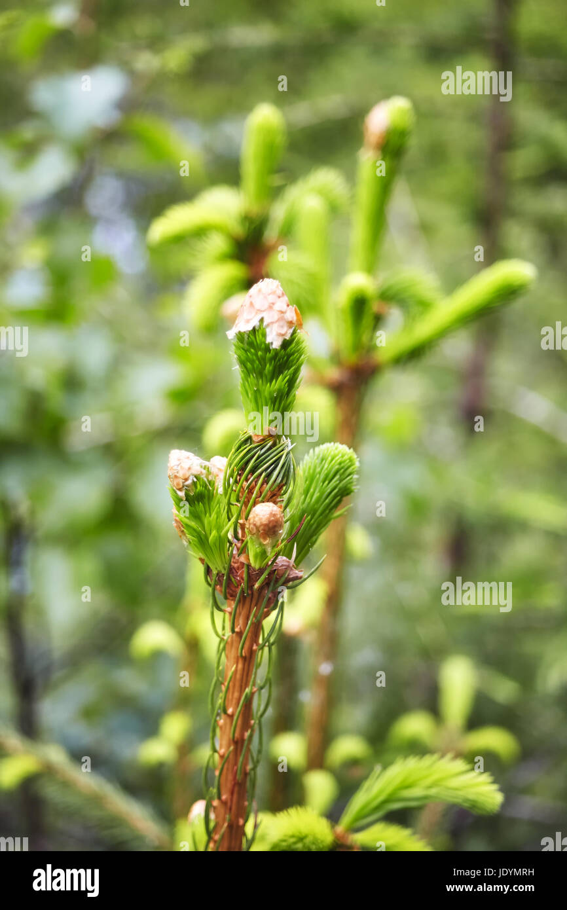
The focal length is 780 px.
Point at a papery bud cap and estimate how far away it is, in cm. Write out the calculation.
Position in the image: (268, 312)
Edges: (242, 303), (301, 325)
Span in the image = √((301 − 242)² + (325 − 303)²) = 63 px
Actual span ≈ 1.1 cm
Depth = focal length × actual span / span in the image = 780 × 1.1 / 63 = 13.6 cm
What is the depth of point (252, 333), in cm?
13.7
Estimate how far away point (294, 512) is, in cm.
14.9
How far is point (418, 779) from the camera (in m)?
0.177
